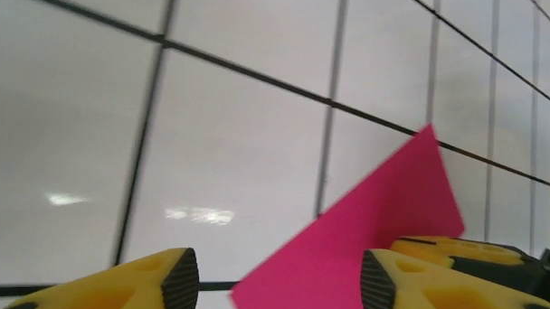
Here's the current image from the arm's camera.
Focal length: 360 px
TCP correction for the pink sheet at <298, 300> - right 1.1cm, then down 8.7cm
